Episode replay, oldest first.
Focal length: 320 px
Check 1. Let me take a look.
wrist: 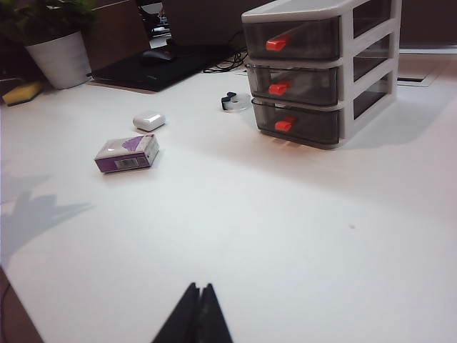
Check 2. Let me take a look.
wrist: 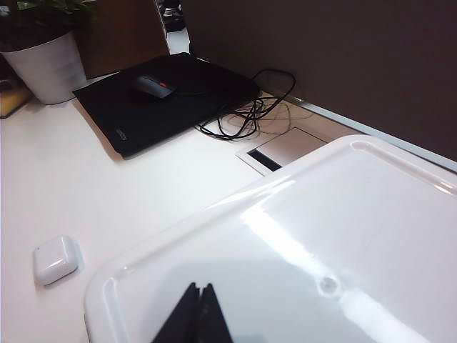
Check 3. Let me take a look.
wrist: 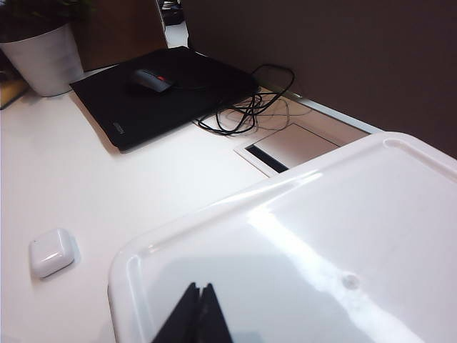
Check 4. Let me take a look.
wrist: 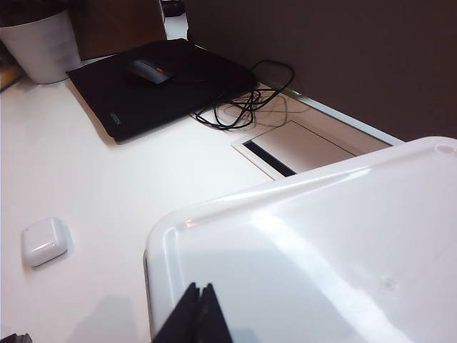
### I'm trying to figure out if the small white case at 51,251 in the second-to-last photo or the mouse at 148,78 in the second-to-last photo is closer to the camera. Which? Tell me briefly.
The closer one is the small white case.

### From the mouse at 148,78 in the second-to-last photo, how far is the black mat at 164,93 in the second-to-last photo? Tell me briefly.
Somewhere around 4.3 centimetres.

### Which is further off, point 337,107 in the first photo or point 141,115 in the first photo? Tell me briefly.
Point 141,115 in the first photo, it's more distant.

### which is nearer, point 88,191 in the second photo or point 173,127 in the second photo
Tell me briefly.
Point 88,191 in the second photo, it seems.

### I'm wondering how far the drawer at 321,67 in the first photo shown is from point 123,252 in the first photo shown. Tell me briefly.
They're about 28.2 centimetres apart.

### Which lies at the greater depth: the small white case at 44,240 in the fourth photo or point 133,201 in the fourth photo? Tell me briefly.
I'd go with point 133,201 in the fourth photo.

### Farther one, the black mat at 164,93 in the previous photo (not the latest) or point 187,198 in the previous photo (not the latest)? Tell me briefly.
The farther one is the black mat at 164,93 in the previous photo (not the latest).

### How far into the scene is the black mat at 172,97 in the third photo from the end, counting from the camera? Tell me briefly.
That's 62.1 centimetres.

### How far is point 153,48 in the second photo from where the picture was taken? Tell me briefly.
The camera is 85.9 centimetres from point 153,48 in the second photo.

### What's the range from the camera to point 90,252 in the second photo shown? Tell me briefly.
Close to 37.8 centimetres.

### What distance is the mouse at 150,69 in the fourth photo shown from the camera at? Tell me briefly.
Around 61.6 centimetres.

